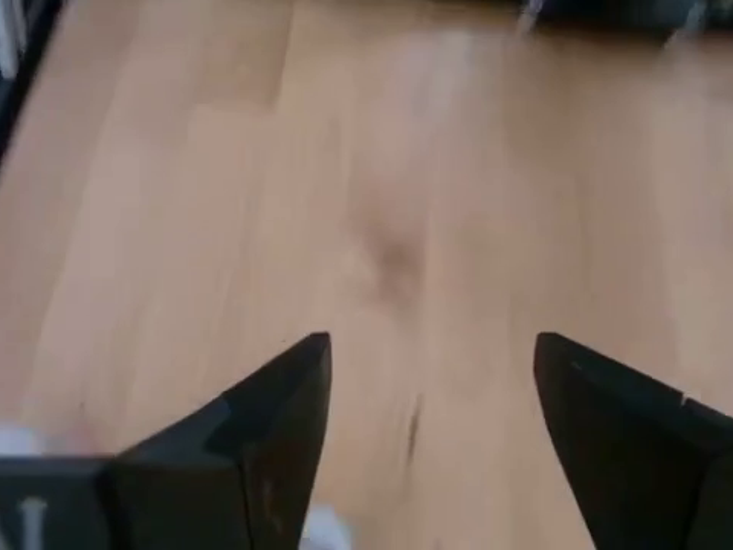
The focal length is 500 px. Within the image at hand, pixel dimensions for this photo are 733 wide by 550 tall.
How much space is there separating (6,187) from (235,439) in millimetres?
278

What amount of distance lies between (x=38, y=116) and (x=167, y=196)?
90 millimetres

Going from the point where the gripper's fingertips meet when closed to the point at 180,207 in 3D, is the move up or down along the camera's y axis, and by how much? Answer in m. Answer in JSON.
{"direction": "up", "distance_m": 0.056}

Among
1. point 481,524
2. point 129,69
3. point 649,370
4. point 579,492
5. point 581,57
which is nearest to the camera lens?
point 579,492

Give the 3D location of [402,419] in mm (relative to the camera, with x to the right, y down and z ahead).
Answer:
(18, 71, 243)

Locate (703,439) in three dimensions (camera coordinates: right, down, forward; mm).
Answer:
(43, 21, 61)

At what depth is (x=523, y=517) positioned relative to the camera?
0.760 feet

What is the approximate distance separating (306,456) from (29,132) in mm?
281

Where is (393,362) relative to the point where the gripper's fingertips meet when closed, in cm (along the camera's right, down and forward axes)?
(-0.1, 2.6, 14.4)

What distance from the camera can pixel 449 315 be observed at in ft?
0.87

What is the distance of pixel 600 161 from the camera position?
31.0 centimetres

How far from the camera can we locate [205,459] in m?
0.06

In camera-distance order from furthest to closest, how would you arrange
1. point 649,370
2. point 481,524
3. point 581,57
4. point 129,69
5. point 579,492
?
point 581,57 > point 129,69 > point 649,370 > point 481,524 > point 579,492

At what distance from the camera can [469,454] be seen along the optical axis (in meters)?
0.24

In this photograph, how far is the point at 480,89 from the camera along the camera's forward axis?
0.32 metres

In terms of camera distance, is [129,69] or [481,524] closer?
[481,524]

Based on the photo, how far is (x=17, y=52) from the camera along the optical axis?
0.957 feet

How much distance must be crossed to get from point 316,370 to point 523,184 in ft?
0.78

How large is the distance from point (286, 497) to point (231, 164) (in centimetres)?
23.5

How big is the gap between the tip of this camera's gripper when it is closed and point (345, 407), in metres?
0.14

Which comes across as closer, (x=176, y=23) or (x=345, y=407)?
(x=345, y=407)

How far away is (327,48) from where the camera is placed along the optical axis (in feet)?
1.06

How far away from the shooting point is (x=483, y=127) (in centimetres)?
31.1

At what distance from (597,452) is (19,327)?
262mm

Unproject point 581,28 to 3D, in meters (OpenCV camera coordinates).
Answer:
(0.155, -0.178, 0.350)

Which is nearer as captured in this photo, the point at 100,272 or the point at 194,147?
the point at 100,272

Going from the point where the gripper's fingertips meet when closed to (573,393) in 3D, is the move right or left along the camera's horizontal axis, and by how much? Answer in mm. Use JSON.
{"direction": "right", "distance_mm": 21}
